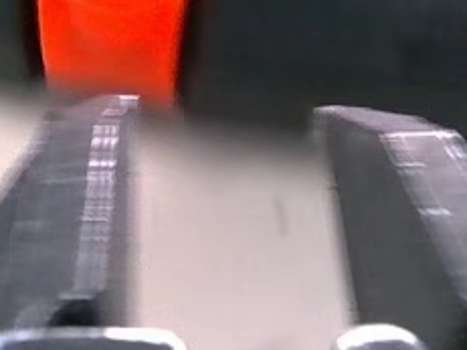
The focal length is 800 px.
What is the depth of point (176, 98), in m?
0.17
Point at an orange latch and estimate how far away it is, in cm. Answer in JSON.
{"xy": [114, 7], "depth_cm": 14.7}
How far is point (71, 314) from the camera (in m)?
0.07
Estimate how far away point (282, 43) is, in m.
0.15
